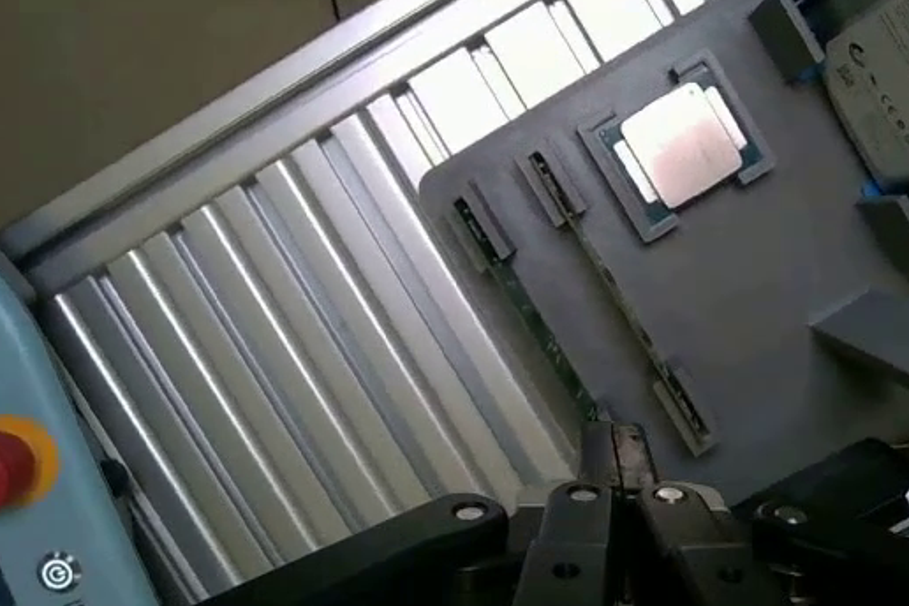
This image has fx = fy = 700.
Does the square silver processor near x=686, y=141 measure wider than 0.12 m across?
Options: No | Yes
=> No
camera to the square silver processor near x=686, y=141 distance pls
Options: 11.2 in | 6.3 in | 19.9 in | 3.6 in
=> 11.2 in
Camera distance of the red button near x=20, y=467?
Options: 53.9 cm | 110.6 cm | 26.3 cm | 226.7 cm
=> 26.3 cm
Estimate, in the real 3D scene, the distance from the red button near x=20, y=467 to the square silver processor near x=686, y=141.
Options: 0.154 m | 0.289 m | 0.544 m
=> 0.289 m
